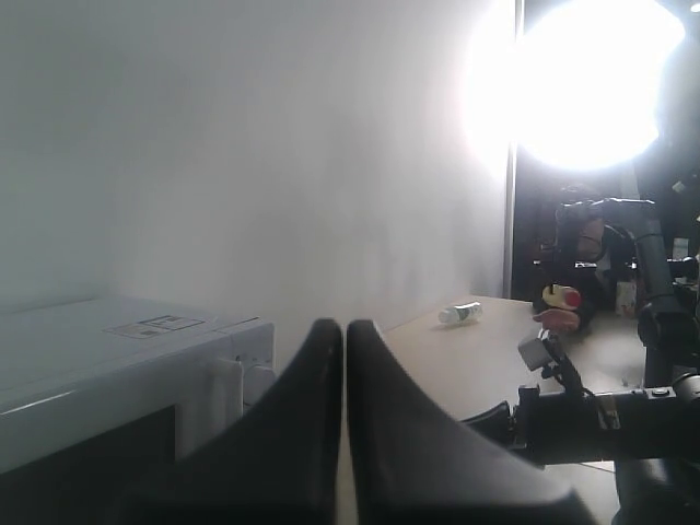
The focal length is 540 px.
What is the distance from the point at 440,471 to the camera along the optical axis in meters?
0.06

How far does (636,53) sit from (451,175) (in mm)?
978

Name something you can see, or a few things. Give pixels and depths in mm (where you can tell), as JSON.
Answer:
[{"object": "microwave", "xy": [121, 361], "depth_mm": 498}, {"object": "small clear bottle", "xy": [459, 313]}, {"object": "bright lamp", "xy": [596, 78], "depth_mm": 2295}]

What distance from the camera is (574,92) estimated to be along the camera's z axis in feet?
7.74

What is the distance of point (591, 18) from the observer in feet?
7.42

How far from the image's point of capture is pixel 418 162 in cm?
168.1

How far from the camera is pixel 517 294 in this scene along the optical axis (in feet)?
8.68

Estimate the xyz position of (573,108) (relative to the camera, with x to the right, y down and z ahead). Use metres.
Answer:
(0.988, -0.566, 2.376)

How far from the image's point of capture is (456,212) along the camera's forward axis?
1.99 metres

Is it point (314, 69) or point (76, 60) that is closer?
point (76, 60)

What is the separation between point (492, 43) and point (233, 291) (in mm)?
1655

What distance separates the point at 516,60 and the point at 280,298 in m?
1.86

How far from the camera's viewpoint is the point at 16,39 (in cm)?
68.2

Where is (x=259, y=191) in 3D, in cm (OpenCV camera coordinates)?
(-17.6, -9.2, 107.4)

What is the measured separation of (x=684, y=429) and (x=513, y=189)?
2.17 meters

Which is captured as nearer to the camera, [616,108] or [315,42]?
[315,42]

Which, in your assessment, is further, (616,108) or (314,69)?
(616,108)

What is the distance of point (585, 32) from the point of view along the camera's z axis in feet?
7.50
